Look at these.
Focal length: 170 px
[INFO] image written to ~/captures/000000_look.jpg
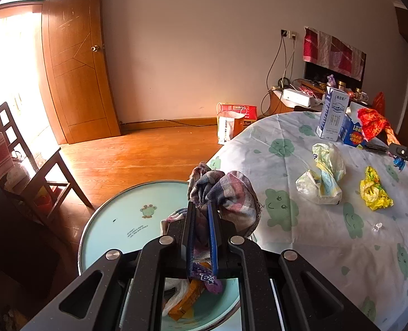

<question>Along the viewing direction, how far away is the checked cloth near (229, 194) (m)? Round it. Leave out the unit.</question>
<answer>0.12</answer>
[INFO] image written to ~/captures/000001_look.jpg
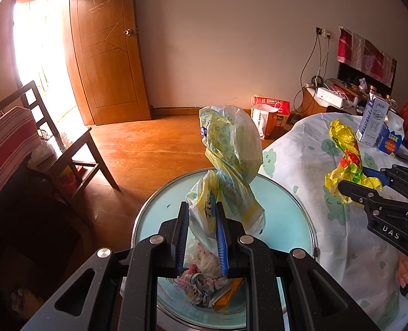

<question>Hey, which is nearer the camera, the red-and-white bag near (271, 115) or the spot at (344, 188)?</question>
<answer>spot at (344, 188)</answer>
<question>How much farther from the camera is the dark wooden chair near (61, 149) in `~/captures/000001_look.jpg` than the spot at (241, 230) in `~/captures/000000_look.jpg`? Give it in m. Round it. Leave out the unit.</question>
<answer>0.55</answer>
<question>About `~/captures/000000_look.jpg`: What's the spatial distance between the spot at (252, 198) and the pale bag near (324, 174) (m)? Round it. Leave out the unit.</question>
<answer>0.18</answer>
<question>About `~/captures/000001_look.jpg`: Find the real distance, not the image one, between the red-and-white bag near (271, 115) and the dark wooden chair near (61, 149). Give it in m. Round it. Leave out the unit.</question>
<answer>1.46</answer>
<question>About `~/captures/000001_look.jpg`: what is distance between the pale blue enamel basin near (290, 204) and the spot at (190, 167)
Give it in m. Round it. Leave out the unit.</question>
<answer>1.02</answer>
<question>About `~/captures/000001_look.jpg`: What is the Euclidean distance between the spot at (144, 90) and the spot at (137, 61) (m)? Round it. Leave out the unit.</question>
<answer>0.32</answer>
